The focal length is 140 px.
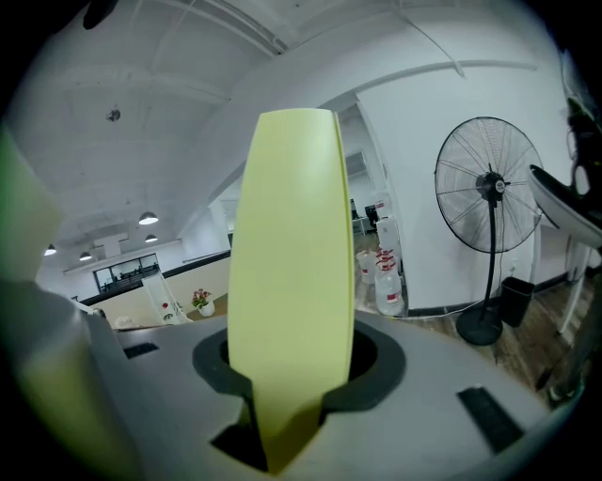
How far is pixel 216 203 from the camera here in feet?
10.860

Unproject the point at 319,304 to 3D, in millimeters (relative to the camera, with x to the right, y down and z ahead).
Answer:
(8, 28, 55)

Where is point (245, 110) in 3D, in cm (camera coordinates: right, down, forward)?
(-79.5, -184.3, 157.3)

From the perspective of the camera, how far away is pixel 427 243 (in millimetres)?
912

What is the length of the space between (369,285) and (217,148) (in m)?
3.408

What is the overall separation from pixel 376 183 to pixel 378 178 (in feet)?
0.396

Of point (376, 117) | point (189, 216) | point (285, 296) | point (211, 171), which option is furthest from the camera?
point (189, 216)

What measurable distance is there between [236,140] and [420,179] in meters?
2.340

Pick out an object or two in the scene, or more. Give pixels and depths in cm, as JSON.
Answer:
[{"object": "folder", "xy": [292, 254], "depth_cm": 6.0}]

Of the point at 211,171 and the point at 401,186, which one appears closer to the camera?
the point at 401,186

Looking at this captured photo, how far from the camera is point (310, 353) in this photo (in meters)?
0.050

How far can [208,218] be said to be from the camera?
3.405m

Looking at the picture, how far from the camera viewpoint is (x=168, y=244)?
4.553 metres

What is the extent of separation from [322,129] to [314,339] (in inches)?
4.43

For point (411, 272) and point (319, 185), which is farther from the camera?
point (411, 272)

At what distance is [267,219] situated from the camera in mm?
63

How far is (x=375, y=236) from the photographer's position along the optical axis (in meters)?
3.882

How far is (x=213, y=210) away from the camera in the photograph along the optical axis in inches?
128.38
